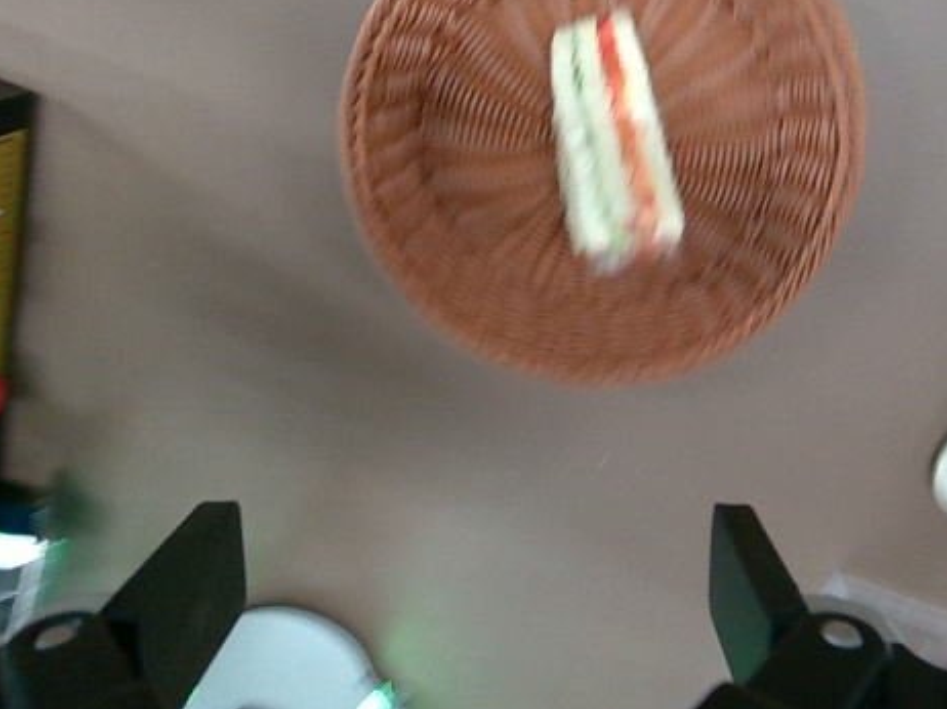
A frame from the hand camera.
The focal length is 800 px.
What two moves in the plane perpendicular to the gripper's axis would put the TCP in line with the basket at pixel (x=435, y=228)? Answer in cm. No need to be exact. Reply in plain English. 5 cm to the left and 2 cm up to line up with the basket.
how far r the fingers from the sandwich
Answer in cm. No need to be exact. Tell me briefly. 27 cm, roughly.
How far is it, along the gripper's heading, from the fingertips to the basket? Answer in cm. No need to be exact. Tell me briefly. 35 cm ahead.
